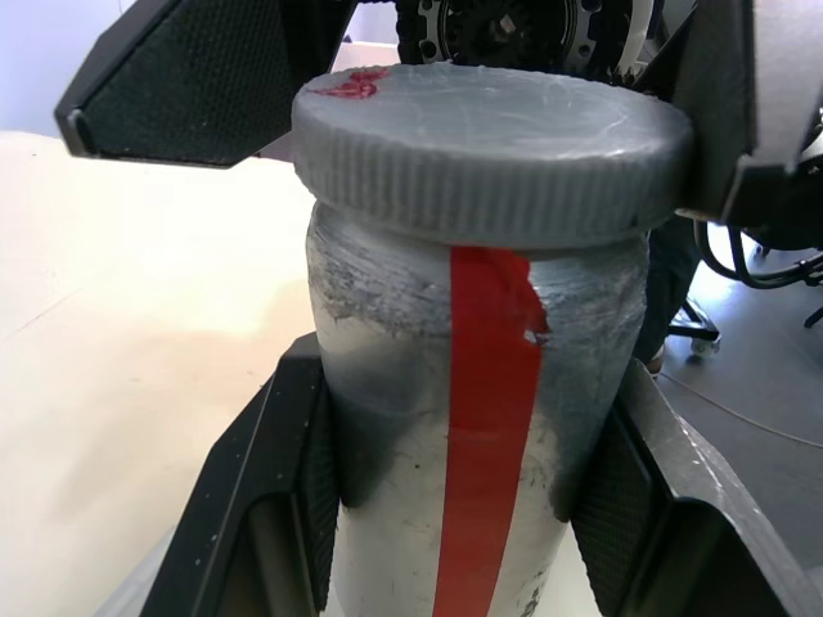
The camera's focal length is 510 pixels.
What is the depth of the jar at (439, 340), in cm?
6.5
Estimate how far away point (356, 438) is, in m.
0.070
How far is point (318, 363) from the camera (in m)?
0.076
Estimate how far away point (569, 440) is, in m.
0.065
